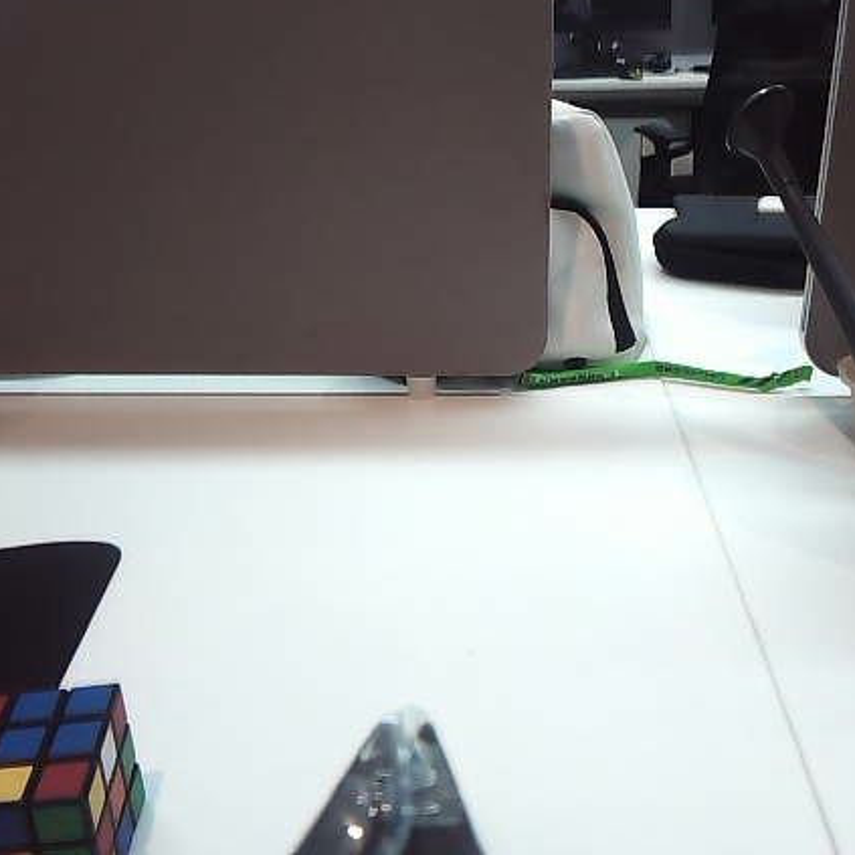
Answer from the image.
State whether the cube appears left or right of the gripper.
left

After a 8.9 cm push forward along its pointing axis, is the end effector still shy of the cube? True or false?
true

